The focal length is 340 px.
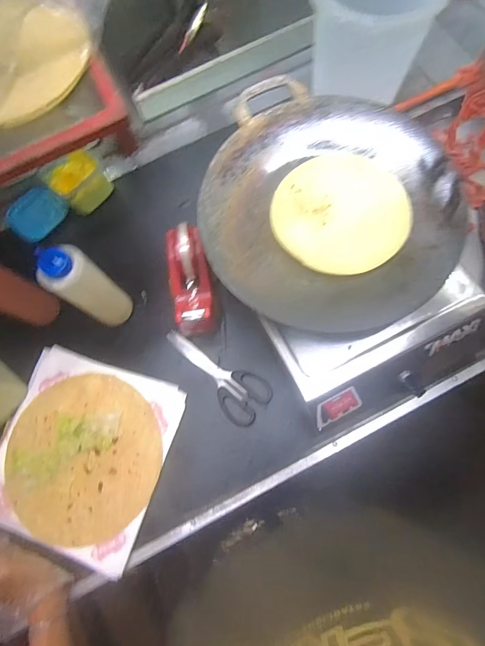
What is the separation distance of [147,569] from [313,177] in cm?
60.4

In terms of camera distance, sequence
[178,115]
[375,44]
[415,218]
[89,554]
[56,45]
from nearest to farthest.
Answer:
[56,45] → [415,218] → [89,554] → [375,44] → [178,115]

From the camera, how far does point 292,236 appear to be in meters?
0.46

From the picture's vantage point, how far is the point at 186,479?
20.85 inches

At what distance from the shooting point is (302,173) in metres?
0.49

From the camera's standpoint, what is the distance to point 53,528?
50.9 cm

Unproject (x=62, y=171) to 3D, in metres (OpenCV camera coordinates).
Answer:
(-0.345, -0.290, 0.656)

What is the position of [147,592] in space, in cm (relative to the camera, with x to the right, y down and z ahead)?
(-13.2, 37.2, 47.3)

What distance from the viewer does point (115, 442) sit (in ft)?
1.80

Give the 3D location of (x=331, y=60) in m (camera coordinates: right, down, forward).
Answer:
(0.161, -0.473, 0.618)

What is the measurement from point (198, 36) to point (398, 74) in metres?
0.99

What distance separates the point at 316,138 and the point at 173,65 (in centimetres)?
113.1

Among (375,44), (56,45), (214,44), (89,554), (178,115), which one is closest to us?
(56,45)

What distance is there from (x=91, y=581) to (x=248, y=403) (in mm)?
329

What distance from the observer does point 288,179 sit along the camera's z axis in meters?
0.49

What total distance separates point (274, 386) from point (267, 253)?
0.719 ft

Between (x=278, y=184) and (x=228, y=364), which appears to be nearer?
(x=278, y=184)

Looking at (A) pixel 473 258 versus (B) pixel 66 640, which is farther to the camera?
(A) pixel 473 258

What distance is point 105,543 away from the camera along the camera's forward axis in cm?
50.1

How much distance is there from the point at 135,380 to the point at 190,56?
1.33m

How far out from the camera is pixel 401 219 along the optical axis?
44.9 centimetres

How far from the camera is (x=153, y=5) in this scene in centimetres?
116.2
